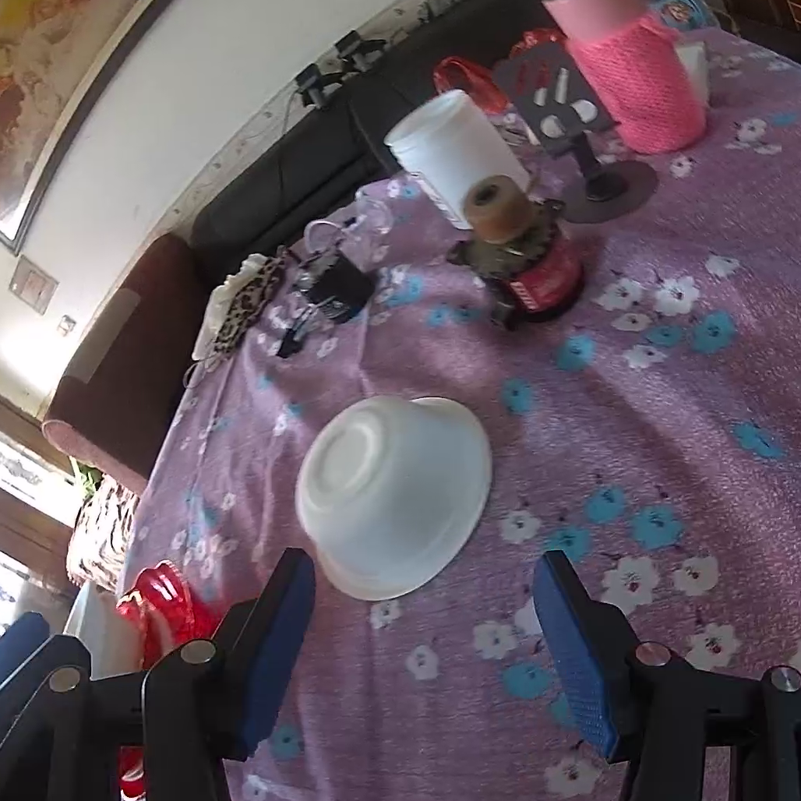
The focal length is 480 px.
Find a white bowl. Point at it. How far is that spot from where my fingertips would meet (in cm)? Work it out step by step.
Where the fingertips would meet: at (425, 566), depth: about 12.9 cm
White bowl: at (392, 485), depth: about 23.6 cm
Ahead = object depth - fingertip depth = 23.6 - 12.9 = 10.7 cm
Right of the fingertips: about -1.6 cm
Down from the fingertips: about -1.1 cm
Distance = sqrt(ahead^2 + right^2 + down^2) = sqrt(10.7^2 + (-1.6)^2 + (-1.1)^2) = 10.9 cm
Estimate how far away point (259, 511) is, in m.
0.38
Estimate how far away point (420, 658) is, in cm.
22.1
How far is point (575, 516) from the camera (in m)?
0.21
